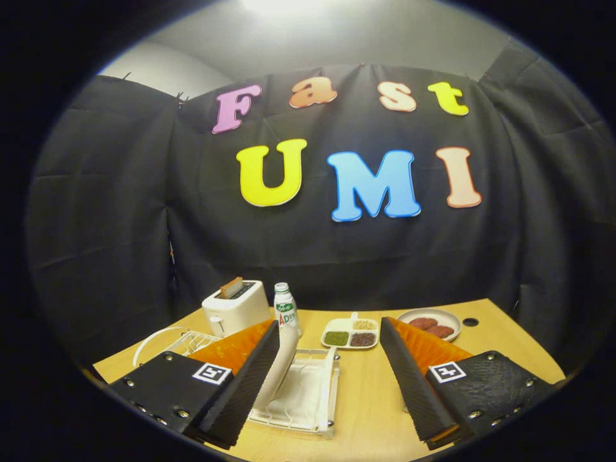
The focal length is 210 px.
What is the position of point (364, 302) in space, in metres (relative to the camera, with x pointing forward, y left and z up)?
(0.755, -0.216, -0.321)

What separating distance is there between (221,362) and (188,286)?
1062 mm

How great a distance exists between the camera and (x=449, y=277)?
68.1cm

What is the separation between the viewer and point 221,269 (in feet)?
2.89

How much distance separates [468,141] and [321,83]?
78.0cm

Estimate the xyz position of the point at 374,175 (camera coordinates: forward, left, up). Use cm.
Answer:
(75.7, -25.0, 24.9)

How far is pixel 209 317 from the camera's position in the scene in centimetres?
44.1

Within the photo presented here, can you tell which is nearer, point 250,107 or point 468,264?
point 468,264

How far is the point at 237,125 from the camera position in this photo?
882mm

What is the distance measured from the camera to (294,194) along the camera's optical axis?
2.673 ft

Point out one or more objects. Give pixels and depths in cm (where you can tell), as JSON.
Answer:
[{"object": "wooden table", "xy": [366, 398]}, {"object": "white dish rack", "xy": [302, 392], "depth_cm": 28.6}, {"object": "plate", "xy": [280, 372]}]

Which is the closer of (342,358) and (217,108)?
(342,358)

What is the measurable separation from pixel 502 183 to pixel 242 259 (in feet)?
3.98

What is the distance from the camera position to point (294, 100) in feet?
2.72

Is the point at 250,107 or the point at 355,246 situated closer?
the point at 355,246

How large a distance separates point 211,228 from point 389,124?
935 millimetres

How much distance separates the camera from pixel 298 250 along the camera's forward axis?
80.7cm

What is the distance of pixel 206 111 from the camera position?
91.9 cm
